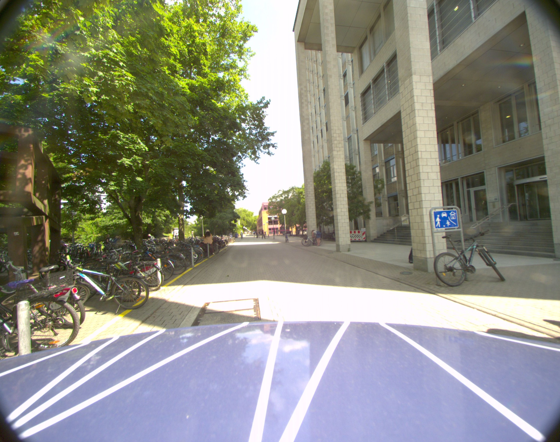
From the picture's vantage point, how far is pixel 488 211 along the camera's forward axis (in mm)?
12918

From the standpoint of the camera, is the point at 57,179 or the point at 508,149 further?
the point at 508,149

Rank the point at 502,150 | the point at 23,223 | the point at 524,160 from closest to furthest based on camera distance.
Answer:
the point at 23,223 < the point at 524,160 < the point at 502,150

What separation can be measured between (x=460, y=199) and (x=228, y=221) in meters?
45.0

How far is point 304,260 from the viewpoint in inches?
379

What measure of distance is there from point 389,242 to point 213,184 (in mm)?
13184

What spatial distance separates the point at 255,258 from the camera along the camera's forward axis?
11.2 m

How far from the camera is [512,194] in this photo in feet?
41.5

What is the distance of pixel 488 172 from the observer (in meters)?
12.8

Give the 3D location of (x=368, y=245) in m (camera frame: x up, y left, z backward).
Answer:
(-1.71, -6.58, -14.86)

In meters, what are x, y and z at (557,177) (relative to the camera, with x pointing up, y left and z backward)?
(1.52, -9.14, -6.49)

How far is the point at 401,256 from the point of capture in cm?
918

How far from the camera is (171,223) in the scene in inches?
1500

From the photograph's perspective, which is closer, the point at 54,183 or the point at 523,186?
the point at 54,183

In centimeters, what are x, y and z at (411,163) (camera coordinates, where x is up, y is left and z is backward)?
(172, -377, -569)

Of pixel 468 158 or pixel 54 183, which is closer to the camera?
pixel 54 183

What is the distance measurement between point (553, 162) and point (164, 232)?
44630 mm

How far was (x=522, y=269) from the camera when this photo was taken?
19.3 feet

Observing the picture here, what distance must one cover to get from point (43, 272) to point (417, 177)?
12292 millimetres

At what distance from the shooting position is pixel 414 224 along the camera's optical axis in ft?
18.7

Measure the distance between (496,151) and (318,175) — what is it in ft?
40.1

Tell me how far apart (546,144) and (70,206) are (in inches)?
918

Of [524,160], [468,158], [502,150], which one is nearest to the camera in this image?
[524,160]
